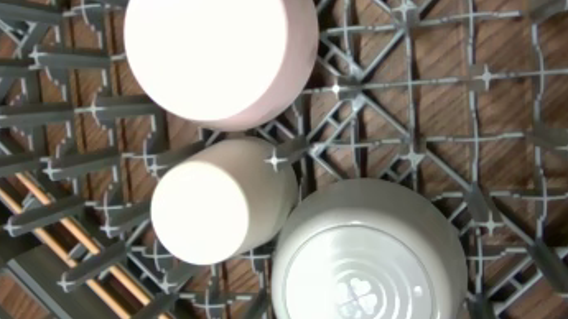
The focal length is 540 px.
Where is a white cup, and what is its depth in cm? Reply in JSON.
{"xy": [214, 201], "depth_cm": 28.8}
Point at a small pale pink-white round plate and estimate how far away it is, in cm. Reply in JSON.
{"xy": [223, 30], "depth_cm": 29.7}
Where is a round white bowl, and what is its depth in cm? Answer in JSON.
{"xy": [366, 296], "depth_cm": 28.6}
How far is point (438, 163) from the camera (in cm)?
35.5
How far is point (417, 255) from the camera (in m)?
0.279
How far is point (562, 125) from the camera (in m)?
0.334
